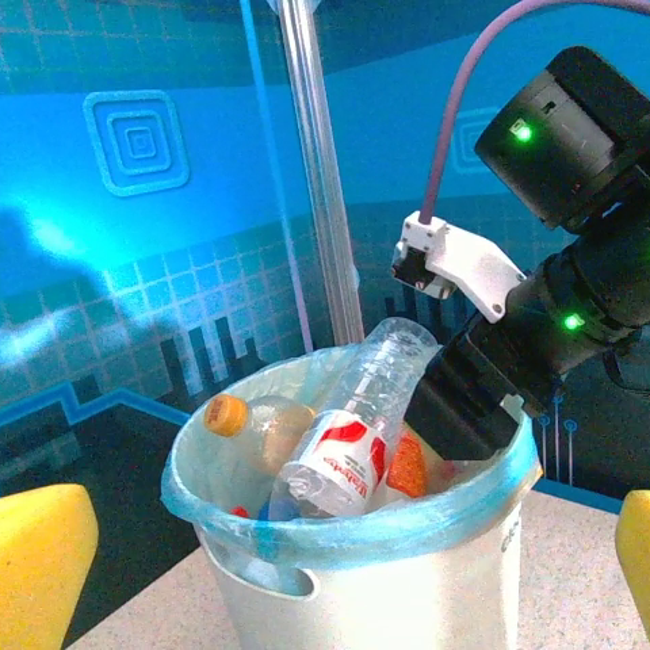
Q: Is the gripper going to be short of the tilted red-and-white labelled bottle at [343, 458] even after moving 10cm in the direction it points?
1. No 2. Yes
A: 2
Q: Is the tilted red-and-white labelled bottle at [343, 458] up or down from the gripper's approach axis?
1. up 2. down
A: 2
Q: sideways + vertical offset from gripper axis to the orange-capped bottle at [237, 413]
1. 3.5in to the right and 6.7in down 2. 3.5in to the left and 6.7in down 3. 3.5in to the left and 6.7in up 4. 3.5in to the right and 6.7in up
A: 2
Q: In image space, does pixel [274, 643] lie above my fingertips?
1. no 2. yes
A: 1
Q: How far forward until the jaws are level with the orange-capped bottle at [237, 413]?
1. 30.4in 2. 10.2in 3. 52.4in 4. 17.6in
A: 2
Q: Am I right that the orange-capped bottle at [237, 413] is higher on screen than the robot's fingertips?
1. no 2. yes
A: 2
